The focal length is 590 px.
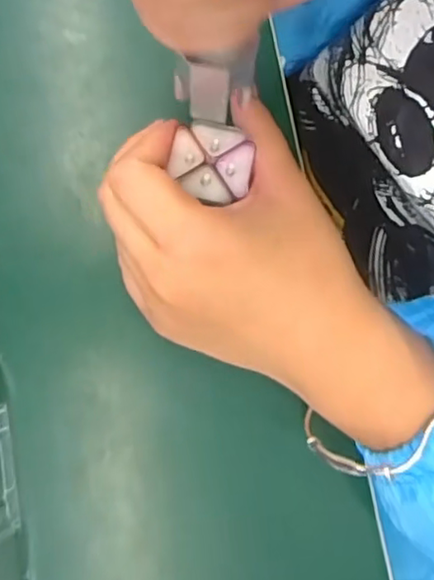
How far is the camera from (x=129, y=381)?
0.953 ft

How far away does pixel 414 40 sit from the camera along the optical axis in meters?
0.201

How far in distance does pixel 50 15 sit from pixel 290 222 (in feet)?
0.581

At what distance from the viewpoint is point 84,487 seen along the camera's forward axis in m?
0.282

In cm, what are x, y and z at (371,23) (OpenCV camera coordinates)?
(5.9, -10.1, 21.0)

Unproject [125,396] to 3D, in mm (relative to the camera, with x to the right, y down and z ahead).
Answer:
(-43, 45, 285)

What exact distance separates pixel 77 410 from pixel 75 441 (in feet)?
0.042

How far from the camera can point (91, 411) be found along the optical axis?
11.05 inches

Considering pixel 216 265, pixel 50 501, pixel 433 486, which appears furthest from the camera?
pixel 50 501

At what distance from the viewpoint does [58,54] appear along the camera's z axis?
28.9 cm

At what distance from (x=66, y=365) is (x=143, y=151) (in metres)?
0.113

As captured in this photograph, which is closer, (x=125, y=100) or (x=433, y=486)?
(x=433, y=486)

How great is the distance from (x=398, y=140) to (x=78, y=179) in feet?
0.518

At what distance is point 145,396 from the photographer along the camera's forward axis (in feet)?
0.954

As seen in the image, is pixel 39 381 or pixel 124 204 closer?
pixel 124 204

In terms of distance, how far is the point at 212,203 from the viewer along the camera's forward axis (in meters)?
0.232

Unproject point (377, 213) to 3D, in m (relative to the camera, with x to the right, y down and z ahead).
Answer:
(0.081, -0.041, 0.306)

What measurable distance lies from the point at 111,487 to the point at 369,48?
0.218 m

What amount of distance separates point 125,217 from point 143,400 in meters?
0.096

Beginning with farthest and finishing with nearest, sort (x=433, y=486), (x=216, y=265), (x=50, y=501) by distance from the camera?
(x=50, y=501), (x=433, y=486), (x=216, y=265)

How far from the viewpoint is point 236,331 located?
0.815ft

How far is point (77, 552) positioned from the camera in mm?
284

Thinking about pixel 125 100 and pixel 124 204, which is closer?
pixel 124 204
